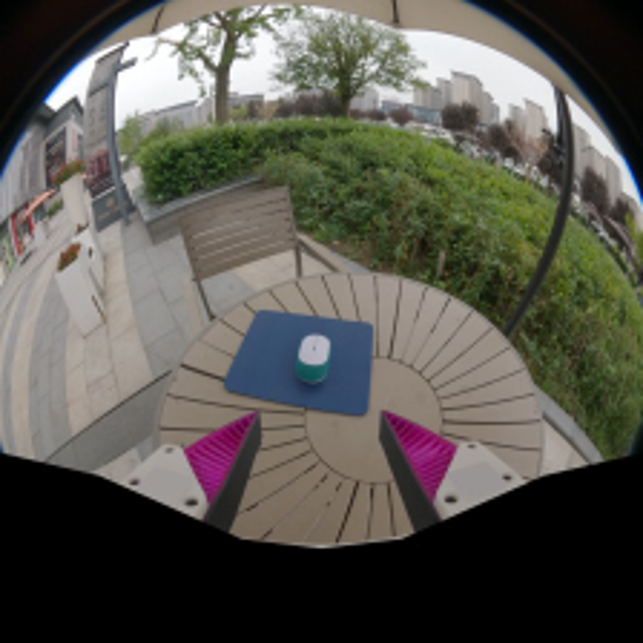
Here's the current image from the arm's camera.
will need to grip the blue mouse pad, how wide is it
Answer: The blue mouse pad: about 0.25 m.
